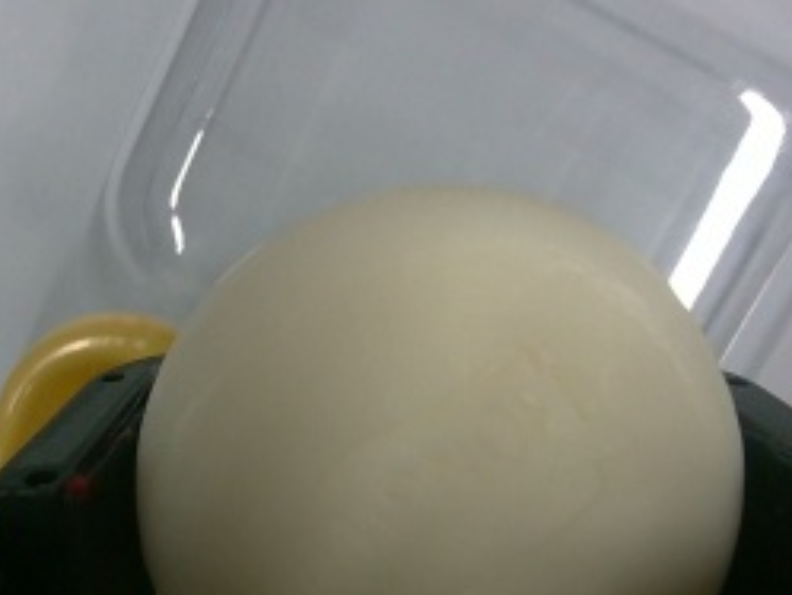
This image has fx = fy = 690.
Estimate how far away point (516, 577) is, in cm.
6.8
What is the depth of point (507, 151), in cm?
14.6
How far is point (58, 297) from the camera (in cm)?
15.6
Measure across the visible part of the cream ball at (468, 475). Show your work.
True size ≈ 6.4 cm
Edges: (141, 475), (739, 475)
Apparent size = 739 - 141 = 598 px
